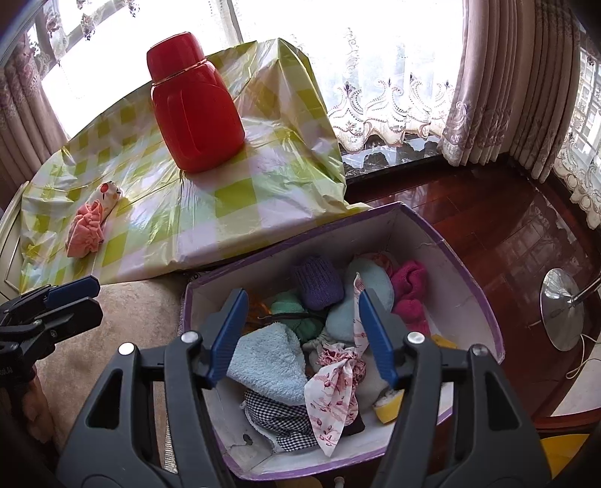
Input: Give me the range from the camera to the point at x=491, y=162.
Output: Somewhere near 109.8 cm.
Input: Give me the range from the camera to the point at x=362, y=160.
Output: Somewhere near 111.0 cm.
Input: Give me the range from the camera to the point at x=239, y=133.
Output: Somewhere near 34.6 cm.
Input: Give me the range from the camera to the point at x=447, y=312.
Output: Somewhere near 24.7 cm.
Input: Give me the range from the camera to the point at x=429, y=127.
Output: Somewhere near 101.7 cm.
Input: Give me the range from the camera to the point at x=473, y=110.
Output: Somewhere near 71.6 cm.
